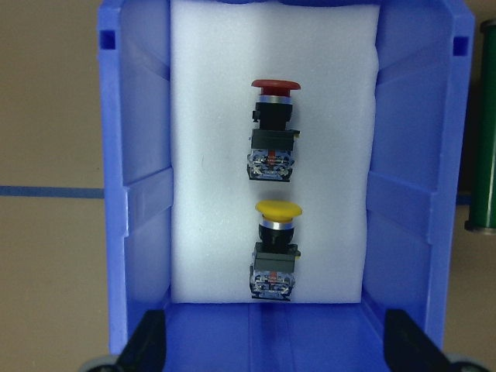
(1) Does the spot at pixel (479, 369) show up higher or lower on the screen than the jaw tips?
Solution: Lower
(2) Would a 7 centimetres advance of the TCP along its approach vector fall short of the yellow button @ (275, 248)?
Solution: Yes
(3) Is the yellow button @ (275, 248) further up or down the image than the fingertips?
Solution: Up
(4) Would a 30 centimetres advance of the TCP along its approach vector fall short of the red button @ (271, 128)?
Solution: No
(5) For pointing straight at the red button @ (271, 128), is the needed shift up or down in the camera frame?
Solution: Up
